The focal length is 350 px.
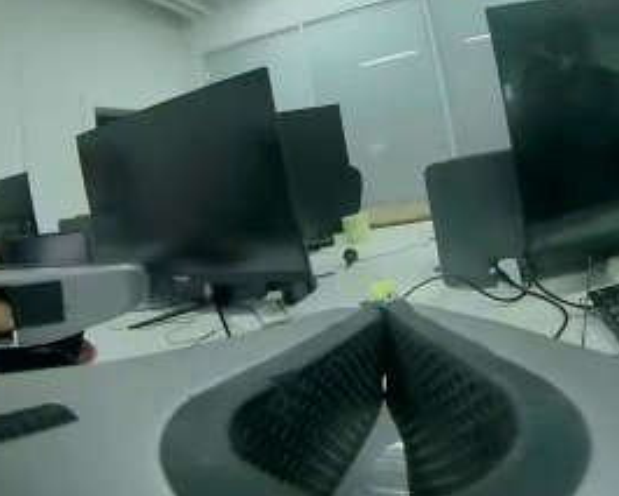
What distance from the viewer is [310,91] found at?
323.2 centimetres

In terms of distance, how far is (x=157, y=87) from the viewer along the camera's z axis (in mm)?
3382

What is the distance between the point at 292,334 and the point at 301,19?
3.720 meters

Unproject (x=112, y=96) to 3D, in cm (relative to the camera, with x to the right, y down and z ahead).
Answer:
(-187.0, -125.5, 294.5)

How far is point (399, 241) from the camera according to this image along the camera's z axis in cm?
113.2

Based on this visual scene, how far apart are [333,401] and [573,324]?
511mm

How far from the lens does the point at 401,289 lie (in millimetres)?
772

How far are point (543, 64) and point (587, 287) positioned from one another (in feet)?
1.274

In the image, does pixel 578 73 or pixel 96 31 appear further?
pixel 96 31

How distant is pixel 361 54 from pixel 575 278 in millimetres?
3039

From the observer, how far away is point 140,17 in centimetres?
306.8

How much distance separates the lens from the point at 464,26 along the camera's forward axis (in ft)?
8.267

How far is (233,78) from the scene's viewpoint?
22.57 inches

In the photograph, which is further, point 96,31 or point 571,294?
point 96,31

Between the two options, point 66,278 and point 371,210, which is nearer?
point 66,278

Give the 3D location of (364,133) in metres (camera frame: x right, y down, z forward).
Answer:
(0.498, -1.050, 3.164)

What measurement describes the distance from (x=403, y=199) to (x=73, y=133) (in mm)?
2941

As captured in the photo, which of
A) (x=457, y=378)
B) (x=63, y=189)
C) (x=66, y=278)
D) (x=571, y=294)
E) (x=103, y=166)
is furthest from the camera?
(x=63, y=189)

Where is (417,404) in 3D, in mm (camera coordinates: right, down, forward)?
(29, 46, 100)

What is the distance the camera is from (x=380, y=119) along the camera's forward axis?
3.067 meters

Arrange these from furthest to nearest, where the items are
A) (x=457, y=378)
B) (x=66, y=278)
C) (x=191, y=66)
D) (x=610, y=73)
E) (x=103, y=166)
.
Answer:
1. (x=191, y=66)
2. (x=103, y=166)
3. (x=610, y=73)
4. (x=66, y=278)
5. (x=457, y=378)

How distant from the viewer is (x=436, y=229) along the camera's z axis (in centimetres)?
63.8

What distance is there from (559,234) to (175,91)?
4012 millimetres
